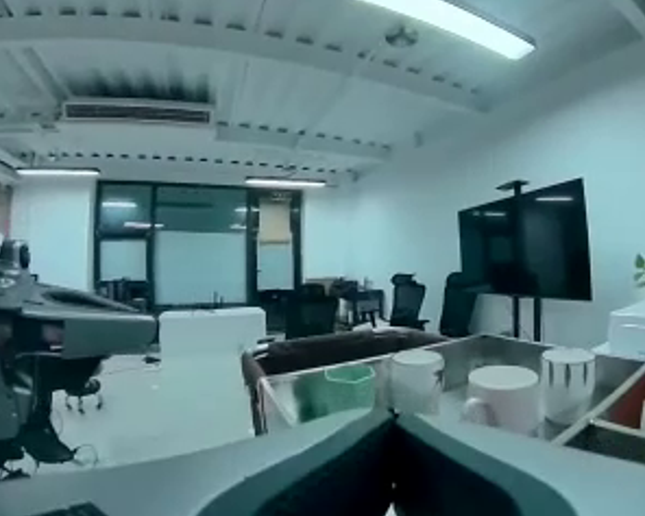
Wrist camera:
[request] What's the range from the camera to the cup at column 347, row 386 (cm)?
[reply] 39
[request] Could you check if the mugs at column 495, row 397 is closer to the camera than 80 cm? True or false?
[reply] True.
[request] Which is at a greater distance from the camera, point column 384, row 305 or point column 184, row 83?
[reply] point column 384, row 305
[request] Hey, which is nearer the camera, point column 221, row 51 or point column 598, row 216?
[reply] point column 598, row 216
